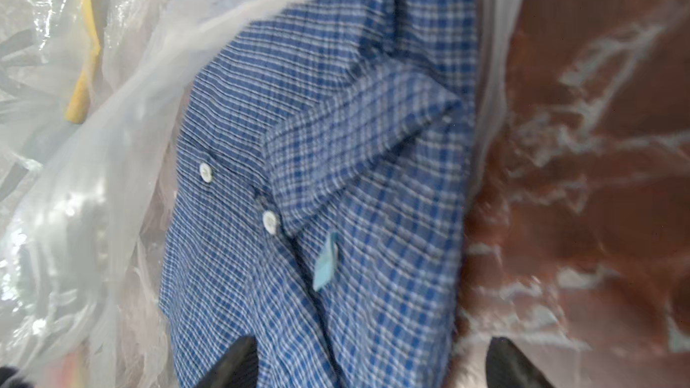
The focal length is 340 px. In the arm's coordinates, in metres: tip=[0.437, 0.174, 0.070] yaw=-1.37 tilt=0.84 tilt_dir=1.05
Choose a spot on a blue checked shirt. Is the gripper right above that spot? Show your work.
Blue checked shirt: at (325, 141)
Where the gripper would land: (436, 311)
Gap right in the image ~ -0.060 m
Gap up in the image ~ 0.061 m
Image right, in the arm's axes = (cos(yaw), sin(yaw)) = (cos(-1.37), sin(-1.37)) = (0.199, -0.980)
Image up, in the arm's axes = (-sin(yaw), cos(yaw)) = (0.980, 0.199)
Move = gap right * image right + gap up * image up = -0.060 * (0.199, -0.980) + 0.061 * (0.980, 0.199) = (0.048, 0.071) m
New position = tip + move = (0.437, 0.174) + (0.048, 0.071) = (0.485, 0.245) m
Distance to move = sqrt(0.048**2 + 0.071**2) = 0.086 m
Lined up (within 0.02 m)? 0.086 >= 0.02, so no
